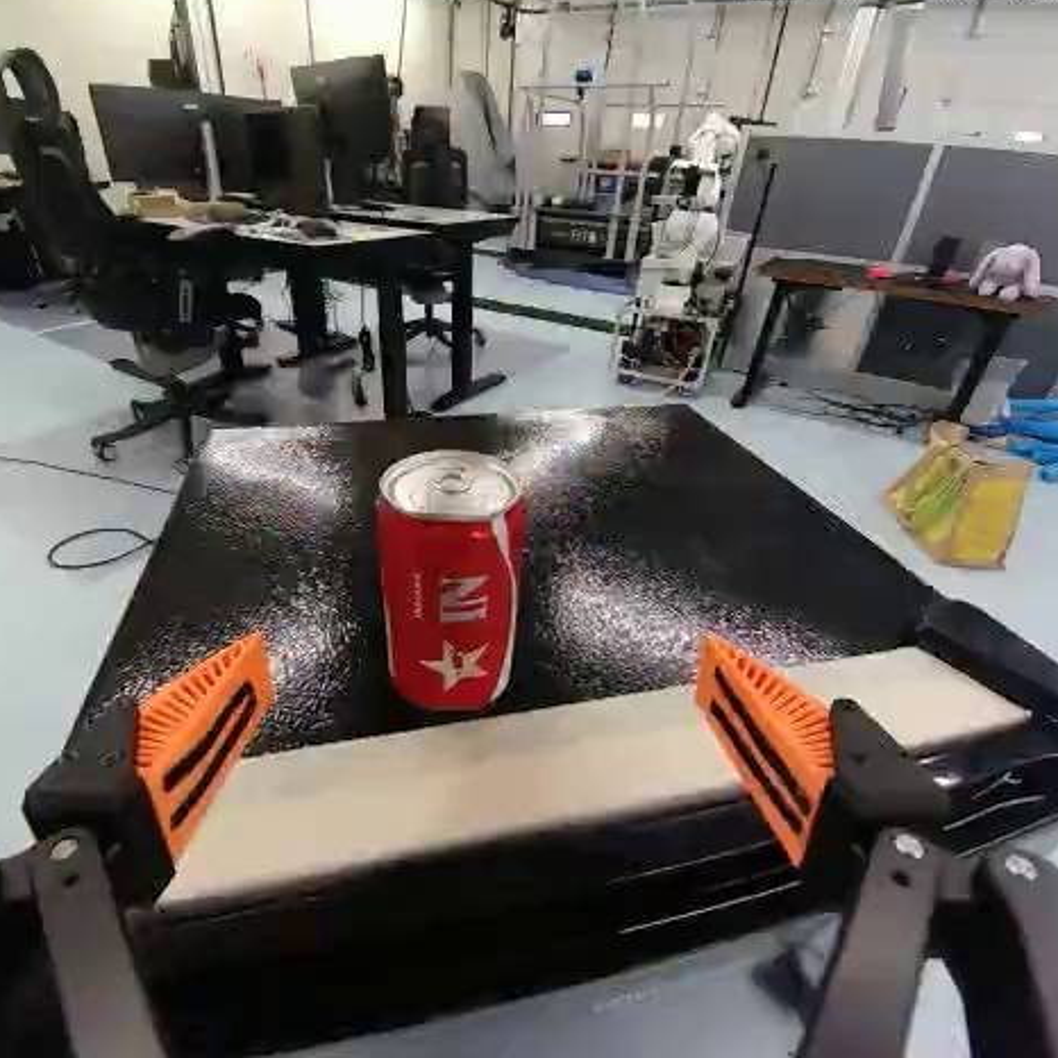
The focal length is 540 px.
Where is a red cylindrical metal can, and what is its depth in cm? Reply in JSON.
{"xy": [450, 605], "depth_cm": 21.1}
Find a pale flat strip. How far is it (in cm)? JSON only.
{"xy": [414, 791], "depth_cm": 21.3}
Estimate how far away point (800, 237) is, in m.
2.842
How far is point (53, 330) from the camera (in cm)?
336.1
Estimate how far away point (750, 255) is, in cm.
281.3
